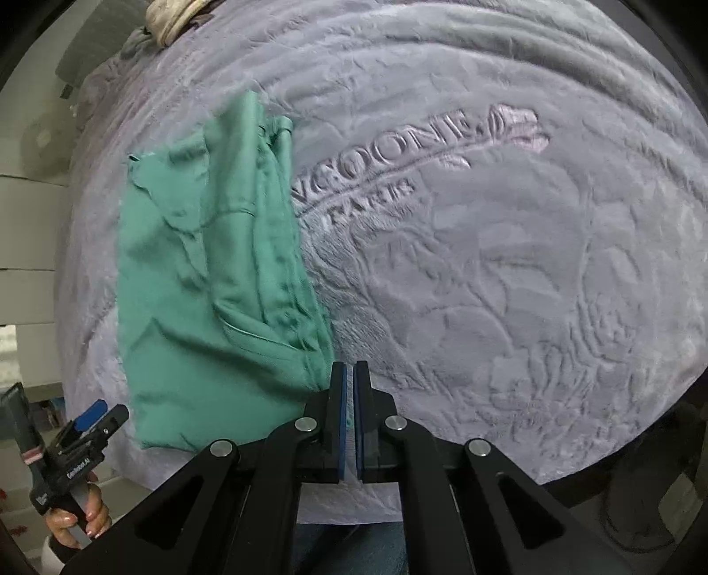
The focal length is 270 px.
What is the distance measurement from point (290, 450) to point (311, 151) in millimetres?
212

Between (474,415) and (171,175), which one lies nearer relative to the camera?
(474,415)

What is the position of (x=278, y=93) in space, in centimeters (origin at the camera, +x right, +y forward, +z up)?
(-7.3, 21.3, 21.3)

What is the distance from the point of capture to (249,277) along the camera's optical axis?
0.158 meters

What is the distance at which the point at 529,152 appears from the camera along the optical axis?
131 mm

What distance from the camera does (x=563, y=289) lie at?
0.378ft

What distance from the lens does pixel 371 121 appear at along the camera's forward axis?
0.589 ft

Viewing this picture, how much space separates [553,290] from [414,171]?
11.5 centimetres

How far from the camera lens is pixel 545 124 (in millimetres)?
126

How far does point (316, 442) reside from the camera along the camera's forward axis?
74mm

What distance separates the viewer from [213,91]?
0.800 feet

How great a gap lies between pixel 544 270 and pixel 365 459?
129 mm

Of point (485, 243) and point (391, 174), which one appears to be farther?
point (391, 174)

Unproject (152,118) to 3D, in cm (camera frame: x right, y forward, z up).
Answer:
(-37.6, 32.7, 34.9)

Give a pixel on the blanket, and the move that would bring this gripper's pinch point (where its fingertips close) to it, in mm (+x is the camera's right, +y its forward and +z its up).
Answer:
[486,265], offset (72, 2, 56)

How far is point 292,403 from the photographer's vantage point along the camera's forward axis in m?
0.152

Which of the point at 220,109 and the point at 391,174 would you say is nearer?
the point at 391,174

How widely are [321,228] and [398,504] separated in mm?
202
